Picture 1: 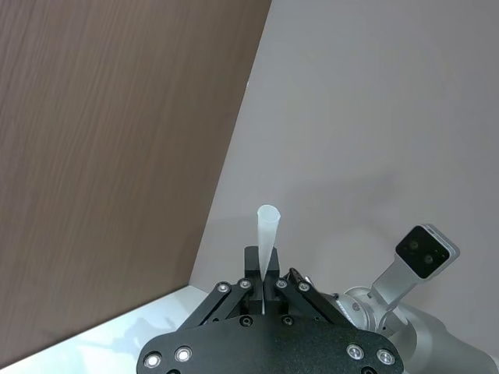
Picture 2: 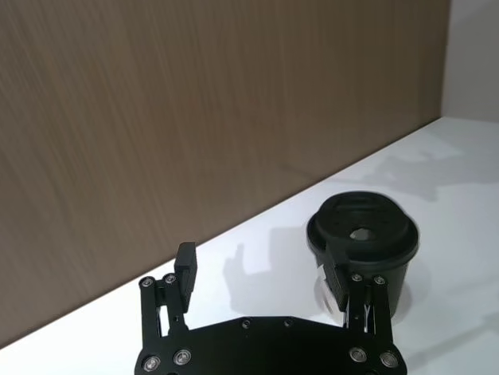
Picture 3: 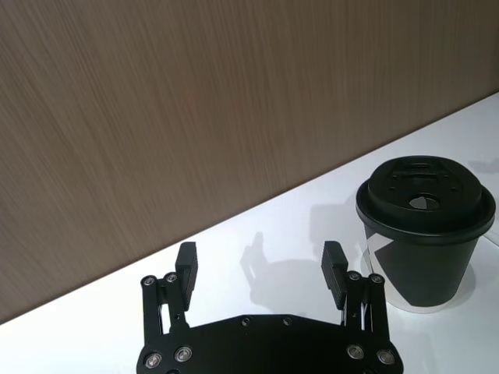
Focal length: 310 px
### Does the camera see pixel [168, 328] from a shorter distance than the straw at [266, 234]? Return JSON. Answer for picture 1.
{"result": false}

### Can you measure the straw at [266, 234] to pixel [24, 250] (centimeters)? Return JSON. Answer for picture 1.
{"result_cm": 38.6}

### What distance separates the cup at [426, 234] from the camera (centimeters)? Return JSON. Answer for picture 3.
{"result_cm": 19.1}

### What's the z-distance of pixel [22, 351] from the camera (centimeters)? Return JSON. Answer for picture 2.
{"result_cm": 31.6}

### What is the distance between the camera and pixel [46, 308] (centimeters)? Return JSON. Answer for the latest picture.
{"result_cm": 34.7}

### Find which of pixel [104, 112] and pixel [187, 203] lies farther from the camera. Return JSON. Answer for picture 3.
{"result": "pixel [187, 203]"}

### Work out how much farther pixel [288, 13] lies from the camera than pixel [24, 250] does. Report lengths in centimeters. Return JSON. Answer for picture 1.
{"result_cm": 33.8}

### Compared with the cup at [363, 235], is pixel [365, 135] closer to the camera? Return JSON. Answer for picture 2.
{"result": false}

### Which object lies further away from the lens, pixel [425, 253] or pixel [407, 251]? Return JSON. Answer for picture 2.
{"result": "pixel [425, 253]"}

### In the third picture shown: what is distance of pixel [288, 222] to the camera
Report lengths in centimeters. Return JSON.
{"result_cm": 39.1}

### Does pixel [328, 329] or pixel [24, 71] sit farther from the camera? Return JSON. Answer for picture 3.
{"result": "pixel [24, 71]"}

